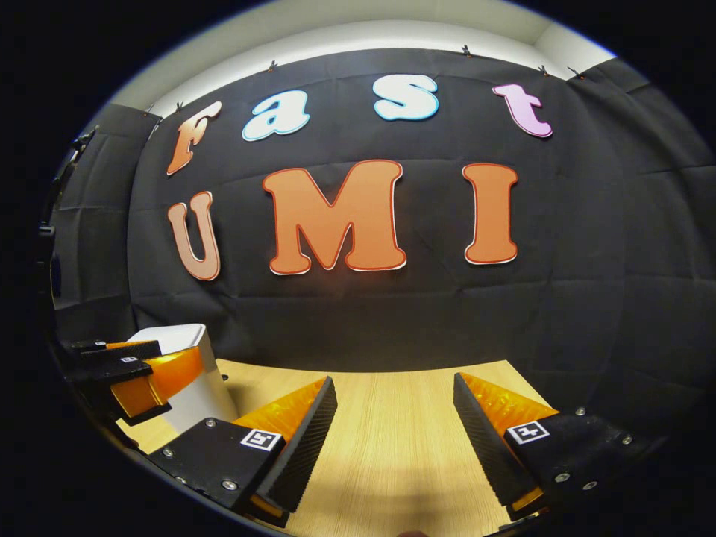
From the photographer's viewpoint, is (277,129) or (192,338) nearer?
(192,338)

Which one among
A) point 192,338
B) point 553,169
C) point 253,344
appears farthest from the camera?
point 253,344

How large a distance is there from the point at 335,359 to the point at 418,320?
0.951 feet

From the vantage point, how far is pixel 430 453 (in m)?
0.319

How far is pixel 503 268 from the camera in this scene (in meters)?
0.548

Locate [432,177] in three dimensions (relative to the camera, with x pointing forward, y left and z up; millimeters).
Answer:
(529, -179, 259)

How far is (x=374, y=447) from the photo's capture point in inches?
14.09

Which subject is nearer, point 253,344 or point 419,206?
point 419,206

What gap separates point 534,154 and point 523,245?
0.325m

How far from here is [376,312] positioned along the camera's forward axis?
61.3 centimetres

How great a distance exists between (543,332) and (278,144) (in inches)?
40.73

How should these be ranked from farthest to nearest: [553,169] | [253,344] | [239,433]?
[253,344] → [553,169] → [239,433]

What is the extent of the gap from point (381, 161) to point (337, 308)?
44.3 centimetres

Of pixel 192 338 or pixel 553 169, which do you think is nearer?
pixel 192 338

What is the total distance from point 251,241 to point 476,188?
0.620m

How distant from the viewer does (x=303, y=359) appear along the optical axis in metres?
0.689

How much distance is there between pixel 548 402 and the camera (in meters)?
0.585

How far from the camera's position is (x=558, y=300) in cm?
53.4

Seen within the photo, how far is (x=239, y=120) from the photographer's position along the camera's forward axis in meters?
0.574

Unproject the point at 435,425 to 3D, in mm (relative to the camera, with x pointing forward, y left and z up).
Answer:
(405, -164, -401)

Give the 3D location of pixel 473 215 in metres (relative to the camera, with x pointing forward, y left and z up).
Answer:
(0.533, -0.285, 0.155)

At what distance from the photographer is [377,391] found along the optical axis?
57.3 centimetres

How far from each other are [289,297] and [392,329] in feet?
0.977
